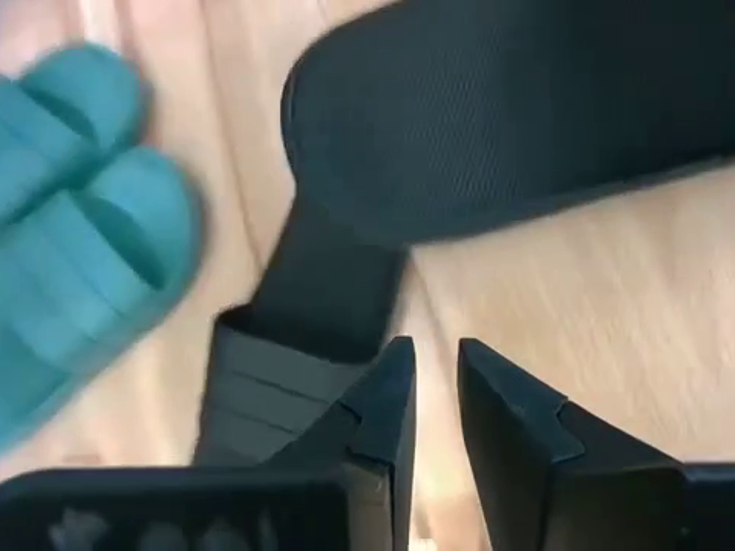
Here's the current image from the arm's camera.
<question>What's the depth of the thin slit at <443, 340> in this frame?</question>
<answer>The estimated depth of the thin slit at <443, 340> from the camera is 317 millimetres.</answer>
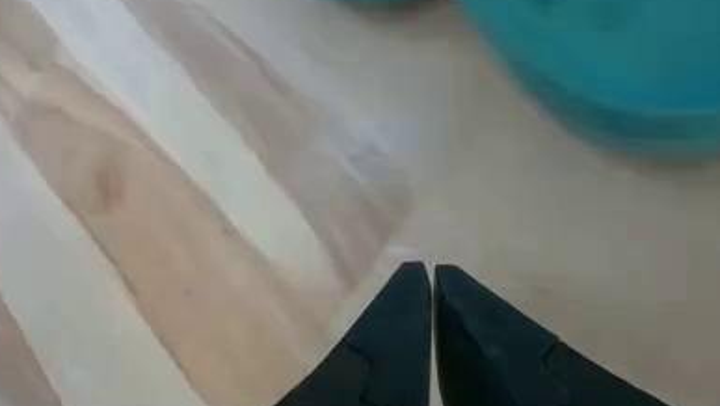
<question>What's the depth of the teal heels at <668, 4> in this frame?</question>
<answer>The estimated depth of the teal heels at <668, 4> from the camera is 124 millimetres.</answer>
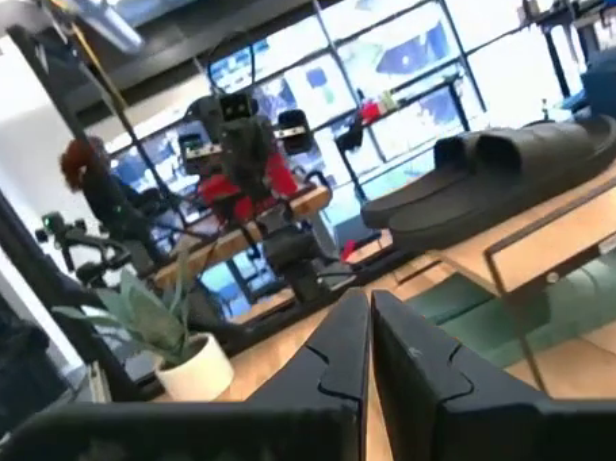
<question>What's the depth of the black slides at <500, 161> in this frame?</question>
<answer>The estimated depth of the black slides at <500, 161> from the camera is 435 millimetres.</answer>
